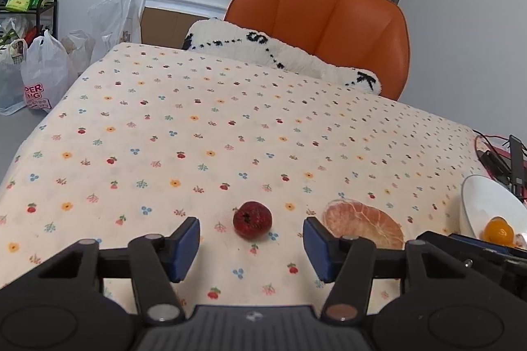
Splitting the photo down the middle, which half would be wrong to throw away if the part of the white plate at x=485, y=198 is needed, right or left?
A: right
B: left
Answer:
A
Would someone who claims the peeled pinkish citrus segment lies left of the image centre be mistaken?
A: yes
B: no
Answer:
A
Suppose a hand passes sideways just in front of the lens, blocking the small dark-red round fruit at x=253, y=220 later than the peeled pinkish citrus segment. From which side, left or right, did it enter?
A: left
B: right
Answer:
B
